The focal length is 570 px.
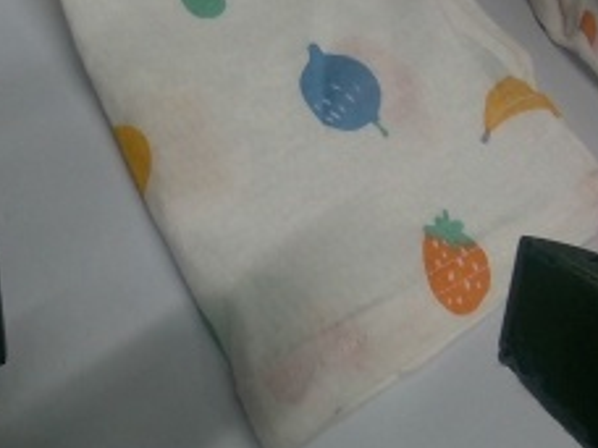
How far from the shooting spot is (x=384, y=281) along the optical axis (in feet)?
0.503

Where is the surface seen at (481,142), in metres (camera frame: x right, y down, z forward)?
(0.057, -0.026, 0.195)

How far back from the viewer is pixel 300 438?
0.123 meters

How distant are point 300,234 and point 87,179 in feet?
0.177

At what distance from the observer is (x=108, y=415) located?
10.8cm

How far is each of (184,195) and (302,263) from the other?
3.4 centimetres

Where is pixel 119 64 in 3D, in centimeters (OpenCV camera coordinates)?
(-4.5, -4.0, 13.6)

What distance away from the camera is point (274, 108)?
0.516 feet

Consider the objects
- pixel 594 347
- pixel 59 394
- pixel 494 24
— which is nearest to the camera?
pixel 594 347

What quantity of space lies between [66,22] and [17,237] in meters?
0.059

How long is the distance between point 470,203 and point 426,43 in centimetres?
5.7

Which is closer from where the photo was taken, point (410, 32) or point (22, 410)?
point (22, 410)

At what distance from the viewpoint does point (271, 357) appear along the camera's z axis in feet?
0.405

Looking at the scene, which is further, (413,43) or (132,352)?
(413,43)

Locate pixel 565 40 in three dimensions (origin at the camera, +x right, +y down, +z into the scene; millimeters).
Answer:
(103, -72, 244)

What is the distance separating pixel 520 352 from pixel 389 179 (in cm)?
8.2

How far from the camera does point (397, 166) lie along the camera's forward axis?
173 millimetres

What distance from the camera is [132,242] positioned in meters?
0.124

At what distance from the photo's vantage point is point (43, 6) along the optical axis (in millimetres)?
135

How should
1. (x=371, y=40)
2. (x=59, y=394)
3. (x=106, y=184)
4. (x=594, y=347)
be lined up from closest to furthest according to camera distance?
(x=594, y=347) → (x=59, y=394) → (x=106, y=184) → (x=371, y=40)

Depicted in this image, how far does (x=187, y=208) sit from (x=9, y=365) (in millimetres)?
52

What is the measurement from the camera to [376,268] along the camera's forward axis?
0.154m
